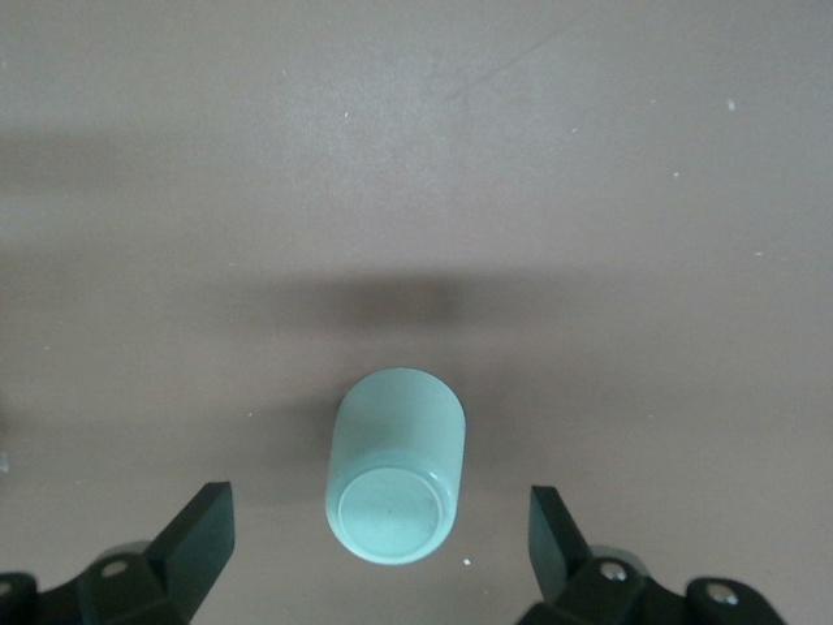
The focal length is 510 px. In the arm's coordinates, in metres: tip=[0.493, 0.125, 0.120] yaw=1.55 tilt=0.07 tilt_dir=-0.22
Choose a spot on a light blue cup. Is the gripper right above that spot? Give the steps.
Light blue cup: at (400, 422)
Spot straight below the gripper: (396, 421)
Gap right in the picture ≈ 0.002 m
Gap up in the picture ≈ -0.002 m
Picture right, in the arm's axes = (cos(yaw), sin(yaw)) = (cos(1.55), sin(1.55)) = (0.021, 1.000)
Picture up, in the arm's axes = (-sin(yaw), cos(yaw)) = (-1.000, 0.021)
Move = gap right × picture right + gap up × picture up = 0.002 × (0.021, 1.000) + (-0.002) × (-1.000, 0.021) = (0.002, 0.002) m
New position = tip + move = (0.493, 0.125) + (0.002, 0.002) = (0.495, 0.127) m
Distance to move = √(0.002² + 0.002²) = 0.003 m
Lined up (within 0.02 m)? 0.003 < 0.02, so yes
